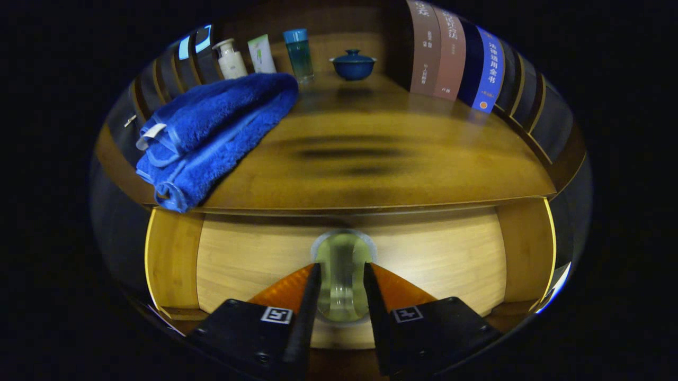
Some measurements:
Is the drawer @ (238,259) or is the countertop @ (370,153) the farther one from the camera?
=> the drawer
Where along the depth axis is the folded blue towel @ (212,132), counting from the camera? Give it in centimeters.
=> 9.5cm
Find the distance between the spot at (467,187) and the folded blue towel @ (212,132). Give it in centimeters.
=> 19.1cm
